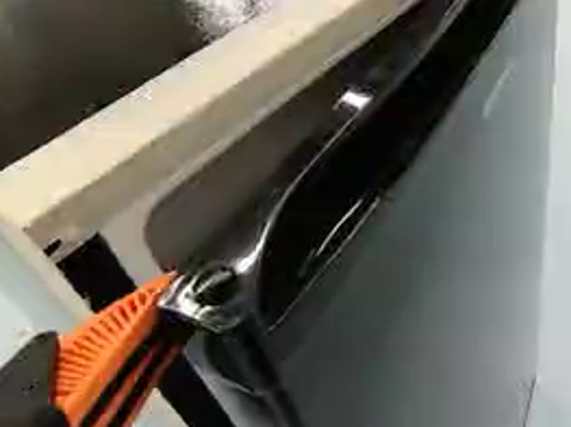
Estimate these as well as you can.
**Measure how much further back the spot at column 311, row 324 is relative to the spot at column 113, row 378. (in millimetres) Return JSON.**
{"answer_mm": 36}

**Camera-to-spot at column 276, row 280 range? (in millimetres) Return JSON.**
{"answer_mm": 179}

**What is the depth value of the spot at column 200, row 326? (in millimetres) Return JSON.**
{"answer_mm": 166}

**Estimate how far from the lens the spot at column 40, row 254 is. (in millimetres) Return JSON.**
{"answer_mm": 221}

